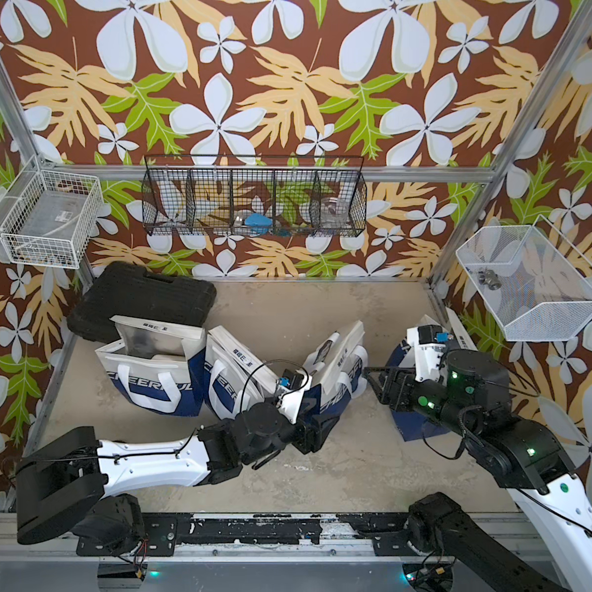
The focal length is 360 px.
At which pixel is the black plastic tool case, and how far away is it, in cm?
(122, 290), 112.2 cm
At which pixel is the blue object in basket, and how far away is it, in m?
(257, 222), 0.961 m
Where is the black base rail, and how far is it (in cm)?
(349, 534), 77.3 cm
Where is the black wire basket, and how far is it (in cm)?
(211, 196), 99.6 cm
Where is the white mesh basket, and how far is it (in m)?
(534, 285), 0.835 m
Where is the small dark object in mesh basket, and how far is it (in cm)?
(489, 277), 86.4 cm
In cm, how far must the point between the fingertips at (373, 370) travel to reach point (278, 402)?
19.1
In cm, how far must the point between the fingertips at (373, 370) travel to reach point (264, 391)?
20.9
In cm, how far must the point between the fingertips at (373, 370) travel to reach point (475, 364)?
21.3
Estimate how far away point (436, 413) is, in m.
0.552
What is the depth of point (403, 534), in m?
0.756
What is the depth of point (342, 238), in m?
1.155
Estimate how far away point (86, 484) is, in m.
0.422
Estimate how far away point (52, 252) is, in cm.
79.5
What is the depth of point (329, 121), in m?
0.863
